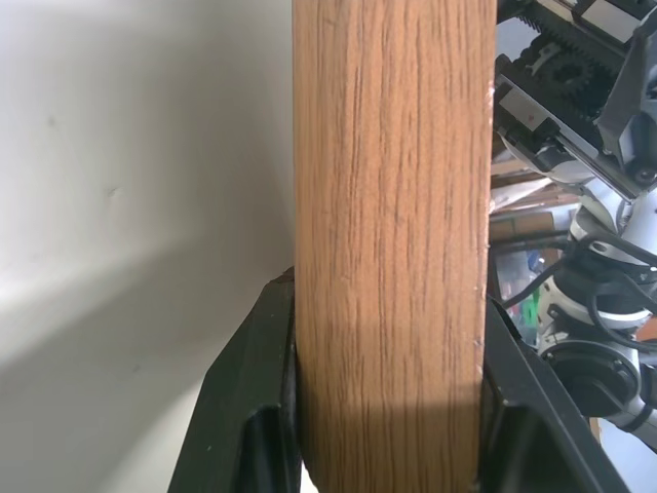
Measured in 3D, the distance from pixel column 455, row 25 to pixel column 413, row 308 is 0.039 meters.
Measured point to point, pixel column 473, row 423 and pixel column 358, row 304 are 0.027 meters apart.
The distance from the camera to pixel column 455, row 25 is 0.054 meters.
